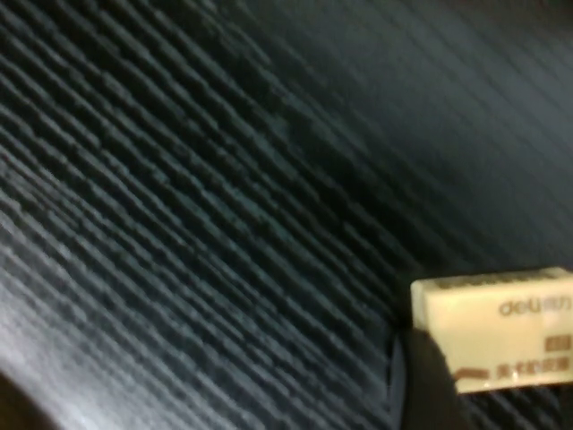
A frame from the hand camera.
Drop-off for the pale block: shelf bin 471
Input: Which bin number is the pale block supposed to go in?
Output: Bin 471
Input: Pixel (507, 184) — depth (cm)? Tell me briefly.
Output: The depth is 11.9 cm.
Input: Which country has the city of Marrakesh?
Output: Morocco
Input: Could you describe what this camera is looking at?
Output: The view is mostly a dark surface covered in fine diagonal ridges or grain lines, with a brighter patch of light at the lower left. Near the lower right is a small pale block with printed lettering, partly cut off by the edge of the photo. The picture is somewhat blurry.
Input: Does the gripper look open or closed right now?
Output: Can't tell from this view
Input: Need depth of the eraser at pixel (500, 317) from the camera. I need it in cm. Tell me briefly.
Output: About 11.3 cm.
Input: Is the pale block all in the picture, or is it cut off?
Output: It is cut off by the right edge of the picture.
